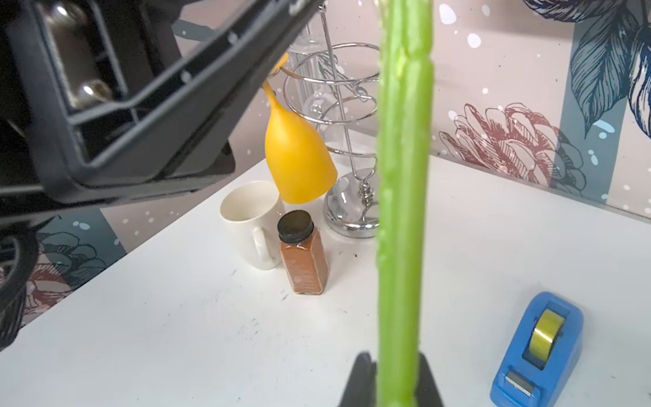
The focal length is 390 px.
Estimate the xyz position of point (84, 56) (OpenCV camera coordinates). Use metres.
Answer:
(-0.064, -0.038, 0.114)

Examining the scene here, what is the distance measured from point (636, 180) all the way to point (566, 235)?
141 millimetres

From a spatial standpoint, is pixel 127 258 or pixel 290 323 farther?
pixel 127 258

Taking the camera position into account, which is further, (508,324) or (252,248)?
(252,248)

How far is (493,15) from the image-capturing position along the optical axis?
545mm

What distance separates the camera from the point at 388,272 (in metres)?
0.066

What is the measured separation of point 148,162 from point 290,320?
445 mm

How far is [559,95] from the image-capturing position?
0.540m

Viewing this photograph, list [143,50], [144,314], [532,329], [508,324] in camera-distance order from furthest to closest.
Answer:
1. [144,314]
2. [508,324]
3. [532,329]
4. [143,50]

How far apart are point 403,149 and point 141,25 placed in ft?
0.330

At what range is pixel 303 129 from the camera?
19.57 inches

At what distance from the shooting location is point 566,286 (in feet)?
1.543

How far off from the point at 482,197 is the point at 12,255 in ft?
1.926

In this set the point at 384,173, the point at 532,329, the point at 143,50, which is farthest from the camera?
the point at 532,329

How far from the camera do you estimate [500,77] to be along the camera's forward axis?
1.936 feet

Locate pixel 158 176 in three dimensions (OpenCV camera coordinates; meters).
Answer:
(-0.047, -0.008, 0.124)

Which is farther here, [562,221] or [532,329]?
[562,221]

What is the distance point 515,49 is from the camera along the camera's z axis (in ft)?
1.802

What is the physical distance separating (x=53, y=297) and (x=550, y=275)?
74.4 cm

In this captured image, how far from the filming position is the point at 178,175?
12.8cm

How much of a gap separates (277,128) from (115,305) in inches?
13.40

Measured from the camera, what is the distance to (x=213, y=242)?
0.676 m

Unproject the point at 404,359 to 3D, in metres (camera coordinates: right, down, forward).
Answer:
(0.014, 0.024, 0.068)
